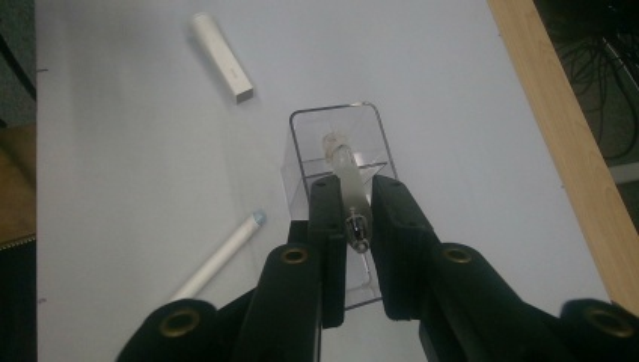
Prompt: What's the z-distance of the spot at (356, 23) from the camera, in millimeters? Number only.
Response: 368

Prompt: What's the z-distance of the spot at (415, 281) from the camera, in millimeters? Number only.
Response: 78

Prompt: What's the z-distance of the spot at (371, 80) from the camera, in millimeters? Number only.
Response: 351

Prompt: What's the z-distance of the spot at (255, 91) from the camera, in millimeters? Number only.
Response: 321

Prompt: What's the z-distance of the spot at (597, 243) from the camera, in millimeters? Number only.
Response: 364

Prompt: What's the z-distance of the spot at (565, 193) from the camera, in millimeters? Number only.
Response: 354

